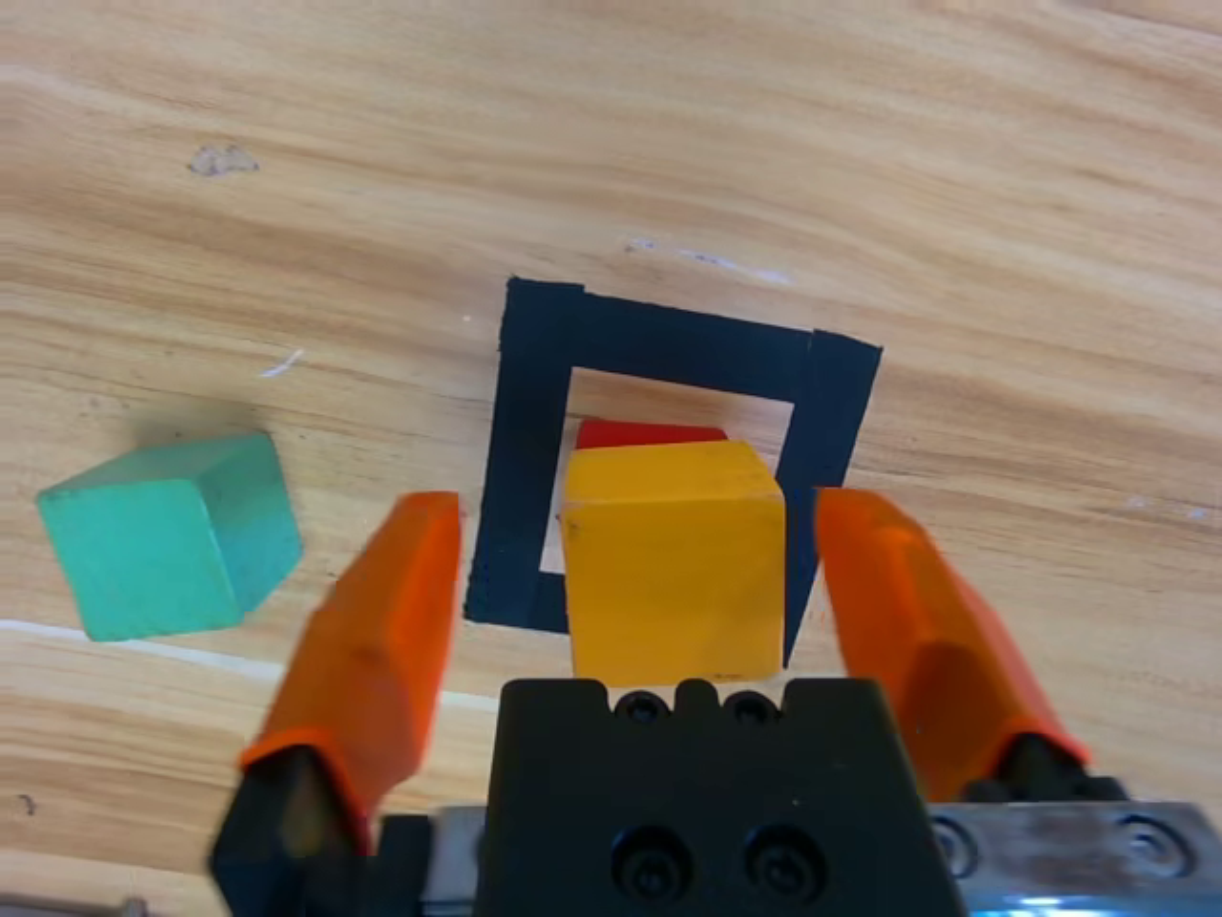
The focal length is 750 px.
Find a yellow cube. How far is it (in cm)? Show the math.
Position in the image: (673, 526)
Edges: (566, 569), (783, 557)
Span in the image = √((783 - 566)² + (569 - 557)²) = 217 px
True span ≈ 3.9 cm
Depth = focal length · true span / span in the image = 750 · 3.9 / 217 = 13.5 cm
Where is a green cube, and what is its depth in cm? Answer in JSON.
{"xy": [172, 535], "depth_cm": 17.7}
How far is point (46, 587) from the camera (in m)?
0.226
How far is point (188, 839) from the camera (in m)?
0.256
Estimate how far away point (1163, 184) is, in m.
0.190
